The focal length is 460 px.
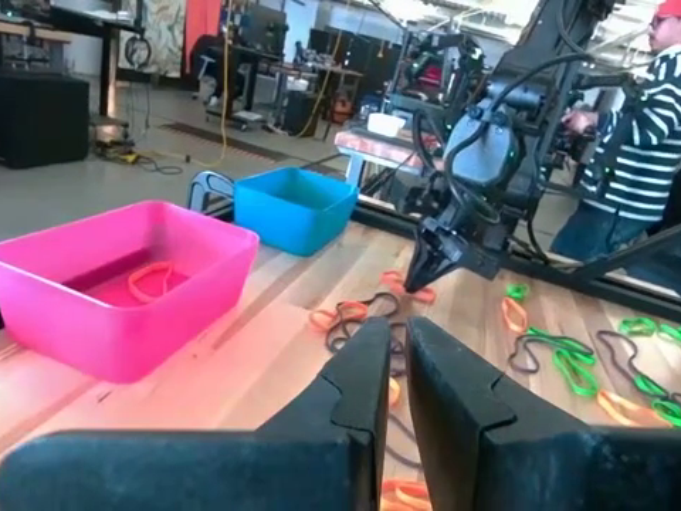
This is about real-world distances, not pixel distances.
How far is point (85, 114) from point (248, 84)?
6.447 feet

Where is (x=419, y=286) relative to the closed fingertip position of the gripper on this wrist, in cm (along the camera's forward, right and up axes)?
(43.5, 7.9, -1.6)

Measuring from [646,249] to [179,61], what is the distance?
4664 millimetres

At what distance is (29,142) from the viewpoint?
299.7 cm

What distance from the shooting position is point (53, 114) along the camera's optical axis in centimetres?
308.0

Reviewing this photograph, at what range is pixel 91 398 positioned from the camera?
0.995 ft

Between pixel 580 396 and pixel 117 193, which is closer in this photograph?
pixel 580 396

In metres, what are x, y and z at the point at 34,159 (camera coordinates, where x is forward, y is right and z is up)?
(3.077, -2.001, 0.628)

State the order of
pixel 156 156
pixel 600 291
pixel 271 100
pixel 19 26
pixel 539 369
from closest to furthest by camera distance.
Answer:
1. pixel 539 369
2. pixel 600 291
3. pixel 19 26
4. pixel 156 156
5. pixel 271 100

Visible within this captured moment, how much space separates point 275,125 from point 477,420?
5310 millimetres

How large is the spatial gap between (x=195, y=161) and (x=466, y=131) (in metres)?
3.952

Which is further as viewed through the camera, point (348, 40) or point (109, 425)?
point (348, 40)

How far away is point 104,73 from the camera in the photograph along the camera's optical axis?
13.349 feet

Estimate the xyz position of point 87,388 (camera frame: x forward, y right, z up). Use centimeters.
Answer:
(31.0, -16.8, -8.8)

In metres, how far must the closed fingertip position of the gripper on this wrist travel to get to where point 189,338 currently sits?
0.304

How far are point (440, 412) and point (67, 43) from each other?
4212 mm

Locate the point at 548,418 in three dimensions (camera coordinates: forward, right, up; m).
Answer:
(0.059, 0.027, -0.021)

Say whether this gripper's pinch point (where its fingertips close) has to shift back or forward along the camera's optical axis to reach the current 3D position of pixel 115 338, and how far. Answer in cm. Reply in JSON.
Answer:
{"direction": "forward", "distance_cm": 18.9}

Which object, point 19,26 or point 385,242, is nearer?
point 385,242

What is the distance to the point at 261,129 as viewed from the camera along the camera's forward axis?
5.263 m

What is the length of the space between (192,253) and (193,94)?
4.909 meters

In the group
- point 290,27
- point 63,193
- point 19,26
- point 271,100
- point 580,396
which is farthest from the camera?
point 271,100

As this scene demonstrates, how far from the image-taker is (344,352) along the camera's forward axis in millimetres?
84

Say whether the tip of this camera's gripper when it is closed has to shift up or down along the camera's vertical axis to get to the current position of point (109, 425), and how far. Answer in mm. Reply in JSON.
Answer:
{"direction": "down", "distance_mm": 85}

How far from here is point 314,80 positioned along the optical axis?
4751 millimetres

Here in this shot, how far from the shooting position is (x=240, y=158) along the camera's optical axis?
4.429 m

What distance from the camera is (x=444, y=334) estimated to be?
0.310 ft
